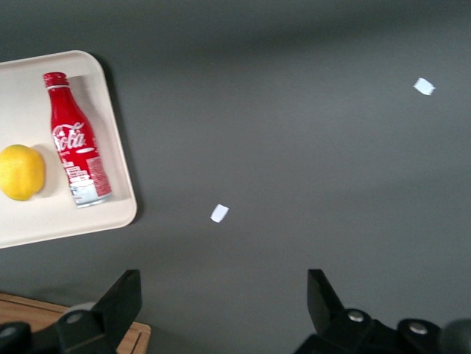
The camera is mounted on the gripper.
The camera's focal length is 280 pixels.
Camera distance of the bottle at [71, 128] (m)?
0.381

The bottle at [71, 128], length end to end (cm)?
18.7

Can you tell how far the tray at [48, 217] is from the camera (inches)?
17.7

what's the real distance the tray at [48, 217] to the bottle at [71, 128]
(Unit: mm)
166

